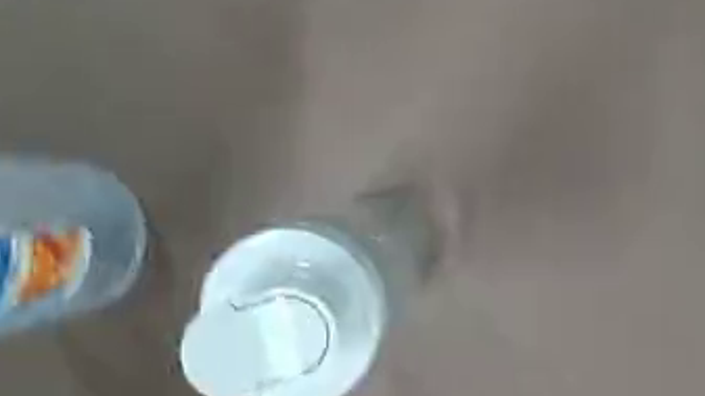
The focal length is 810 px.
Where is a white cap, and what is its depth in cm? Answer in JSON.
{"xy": [285, 334], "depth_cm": 23.2}
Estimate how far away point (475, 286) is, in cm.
48.1
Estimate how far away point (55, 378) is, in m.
0.519
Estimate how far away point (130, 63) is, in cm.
49.2
